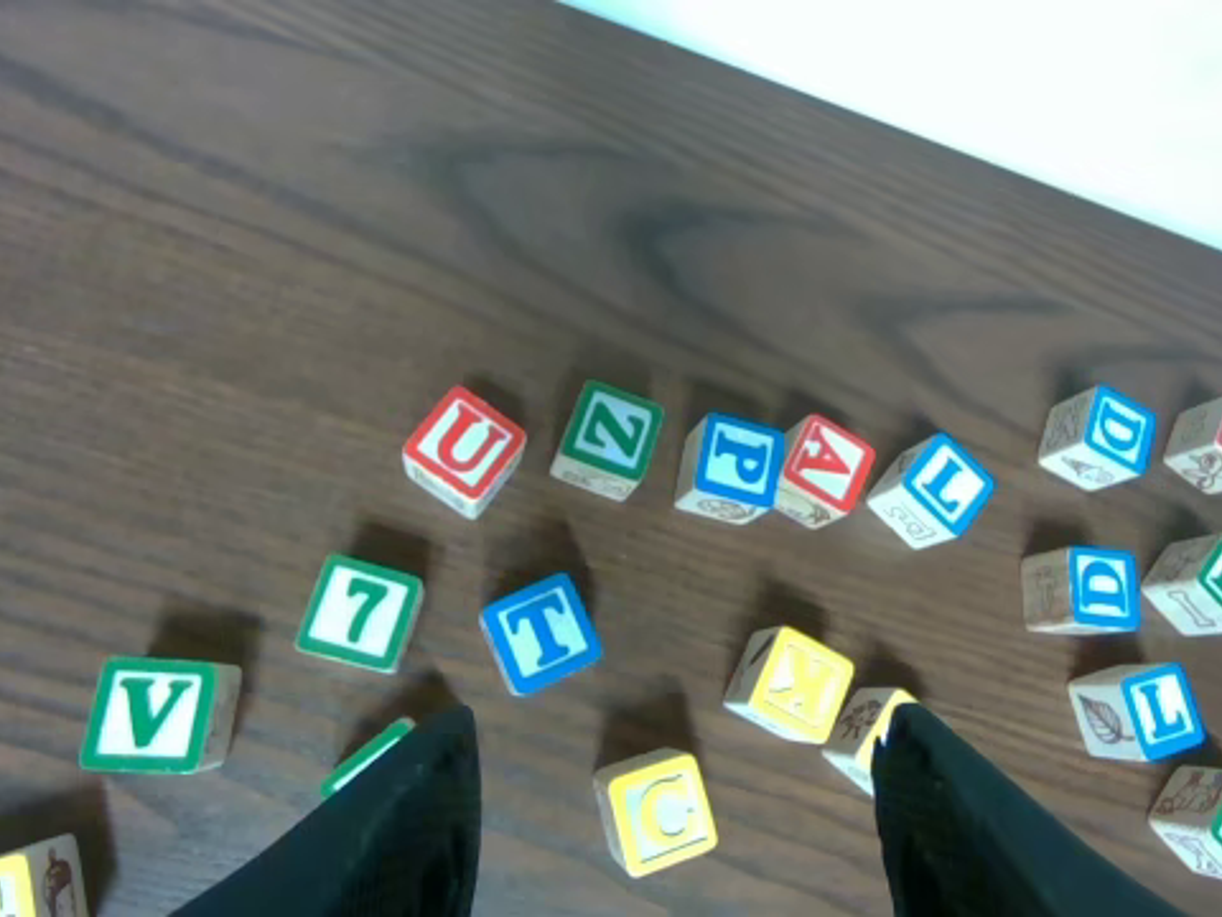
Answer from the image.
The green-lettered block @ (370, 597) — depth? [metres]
0.253 m
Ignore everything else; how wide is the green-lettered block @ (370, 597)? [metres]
0.031 m
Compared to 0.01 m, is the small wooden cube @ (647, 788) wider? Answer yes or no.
Yes
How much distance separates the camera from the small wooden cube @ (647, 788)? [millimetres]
258 mm
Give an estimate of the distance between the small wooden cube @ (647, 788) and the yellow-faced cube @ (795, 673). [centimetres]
6.2 cm
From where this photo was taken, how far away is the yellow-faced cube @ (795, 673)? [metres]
0.279 m
